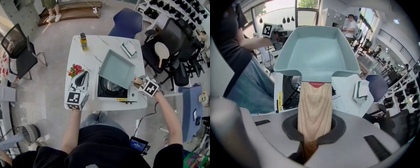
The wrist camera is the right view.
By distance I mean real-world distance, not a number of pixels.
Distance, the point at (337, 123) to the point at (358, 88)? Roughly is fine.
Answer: Just about 34 centimetres.
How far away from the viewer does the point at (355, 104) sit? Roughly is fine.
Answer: Close to 25 centimetres.
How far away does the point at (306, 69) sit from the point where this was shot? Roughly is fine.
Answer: I'd estimate 8 centimetres.
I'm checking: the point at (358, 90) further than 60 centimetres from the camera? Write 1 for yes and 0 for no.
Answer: 0
